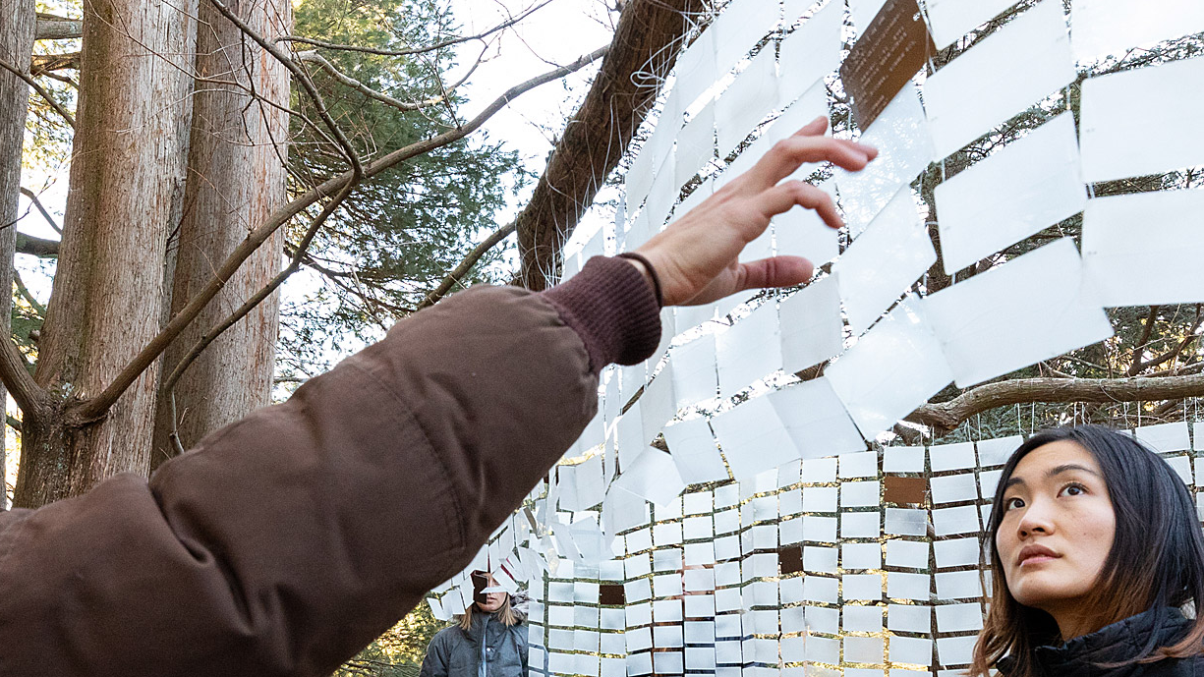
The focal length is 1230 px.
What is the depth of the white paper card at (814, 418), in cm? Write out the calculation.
Edge pixels: (796, 383), (836, 454)
True size ≈ 13.0 cm
Apparent size = √((836 − 796)² + (454 − 383)²) = 81 px
Distance from the camera = focal length × true size ÷ apparent size = 1230 × 13.0 ÷ 81 = 197.4 cm
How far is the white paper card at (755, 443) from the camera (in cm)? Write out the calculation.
Edge pixels: (740, 403), (771, 469)
True size ≈ 12.5 cm
Apparent size = √((771 − 740)² + (469 − 403)²) = 73 px
Distance from the camera = focal length × true size ÷ apparent size = 1230 × 12.5 ÷ 73 = 210.6 cm
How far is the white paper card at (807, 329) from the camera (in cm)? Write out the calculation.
Edge pixels: (811, 282), (811, 368)
True size ≈ 13.1 cm
Apparent size = 368 − 282 = 86 px
Distance from the camera = focal length × true size ÷ apparent size = 1230 × 13.1 ÷ 86 = 187.4 cm
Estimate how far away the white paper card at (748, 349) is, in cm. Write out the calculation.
Edge pixels: (775, 304), (721, 394)
True size ≈ 18.1 cm
Apparent size = √((775 − 721)² + (394 − 304)²) = 105 px
Distance from the camera = focal length × true size ÷ apparent size = 1230 × 18.1 ÷ 105 = 212.0 cm
